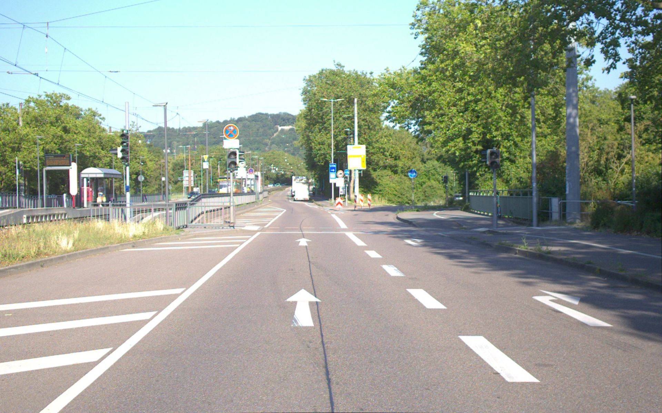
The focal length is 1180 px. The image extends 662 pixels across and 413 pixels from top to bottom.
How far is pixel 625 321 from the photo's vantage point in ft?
44.9

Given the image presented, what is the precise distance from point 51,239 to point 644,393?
1753 cm

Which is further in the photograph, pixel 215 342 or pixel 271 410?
pixel 215 342

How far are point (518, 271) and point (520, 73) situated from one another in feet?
24.5

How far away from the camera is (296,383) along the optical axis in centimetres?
923

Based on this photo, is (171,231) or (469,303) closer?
(469,303)

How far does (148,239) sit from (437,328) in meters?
18.8

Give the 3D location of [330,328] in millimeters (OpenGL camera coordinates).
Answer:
(22, -1373, -12913)

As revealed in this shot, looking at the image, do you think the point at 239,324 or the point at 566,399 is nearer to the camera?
the point at 566,399

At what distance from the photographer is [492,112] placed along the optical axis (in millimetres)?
71274

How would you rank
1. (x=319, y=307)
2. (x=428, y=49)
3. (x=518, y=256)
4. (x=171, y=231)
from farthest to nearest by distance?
(x=428, y=49) → (x=171, y=231) → (x=518, y=256) → (x=319, y=307)

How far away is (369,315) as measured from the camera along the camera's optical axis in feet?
46.5

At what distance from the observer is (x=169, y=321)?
1350cm

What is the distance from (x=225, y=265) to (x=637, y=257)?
26.2 feet

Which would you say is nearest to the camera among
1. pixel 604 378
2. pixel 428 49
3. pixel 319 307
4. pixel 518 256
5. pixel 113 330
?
pixel 604 378

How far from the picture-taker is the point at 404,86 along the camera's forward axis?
7454cm

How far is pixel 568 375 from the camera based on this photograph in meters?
9.75

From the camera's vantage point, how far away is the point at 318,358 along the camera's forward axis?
34.7 ft

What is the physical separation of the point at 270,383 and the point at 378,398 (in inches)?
38.8

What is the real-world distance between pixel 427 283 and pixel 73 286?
5.53 m

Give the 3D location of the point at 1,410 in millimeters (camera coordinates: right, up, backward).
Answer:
(-2229, -1407, -8037)

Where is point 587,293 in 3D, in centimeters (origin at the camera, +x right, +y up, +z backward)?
(379, -133, -1734)

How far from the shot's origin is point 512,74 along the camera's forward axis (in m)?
28.2
